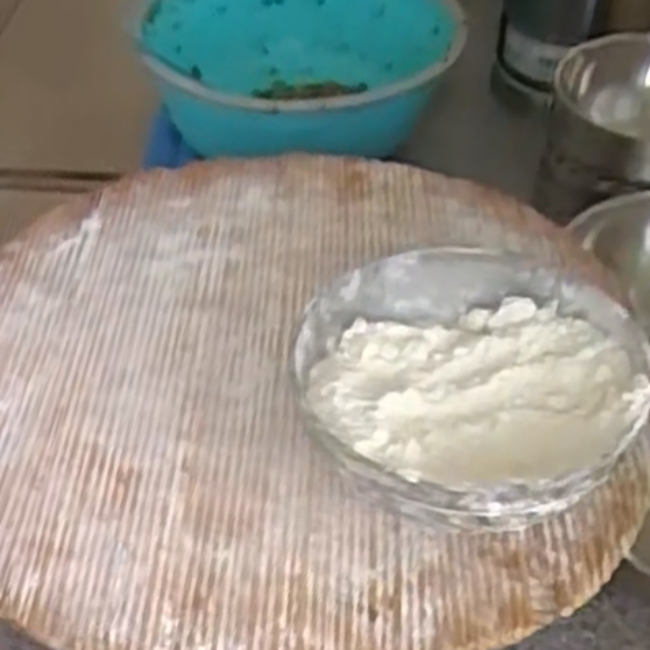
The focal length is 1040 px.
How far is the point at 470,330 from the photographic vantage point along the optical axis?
1.851 ft

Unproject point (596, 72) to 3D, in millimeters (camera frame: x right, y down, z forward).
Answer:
(195, -181, 793)

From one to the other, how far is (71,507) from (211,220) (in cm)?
26.3

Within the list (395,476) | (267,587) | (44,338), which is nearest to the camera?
(395,476)

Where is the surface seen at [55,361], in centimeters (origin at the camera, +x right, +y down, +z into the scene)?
(-16.4, 2.2, 62.3)

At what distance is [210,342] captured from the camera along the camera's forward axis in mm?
639

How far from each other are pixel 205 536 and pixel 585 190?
0.408 metres

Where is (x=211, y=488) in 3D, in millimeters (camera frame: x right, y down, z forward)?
(-61, 88, 551)

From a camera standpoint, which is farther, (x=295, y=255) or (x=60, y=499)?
(x=295, y=255)

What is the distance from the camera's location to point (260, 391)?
603 mm

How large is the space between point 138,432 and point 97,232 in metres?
0.186

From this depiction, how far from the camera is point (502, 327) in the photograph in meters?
0.554

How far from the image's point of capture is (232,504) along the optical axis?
546 mm

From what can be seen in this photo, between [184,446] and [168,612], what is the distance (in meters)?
0.108

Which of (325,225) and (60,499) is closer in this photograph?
(60,499)

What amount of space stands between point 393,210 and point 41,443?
0.304 metres

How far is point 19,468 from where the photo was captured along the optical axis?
561 mm

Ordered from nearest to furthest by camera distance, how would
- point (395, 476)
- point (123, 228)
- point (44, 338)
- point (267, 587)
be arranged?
point (395, 476) → point (267, 587) → point (44, 338) → point (123, 228)

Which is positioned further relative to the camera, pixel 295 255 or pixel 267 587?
pixel 295 255

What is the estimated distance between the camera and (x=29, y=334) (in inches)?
25.33

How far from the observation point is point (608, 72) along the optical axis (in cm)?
79.5

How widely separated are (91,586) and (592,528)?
0.828 feet

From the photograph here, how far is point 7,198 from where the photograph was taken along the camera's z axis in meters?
2.414
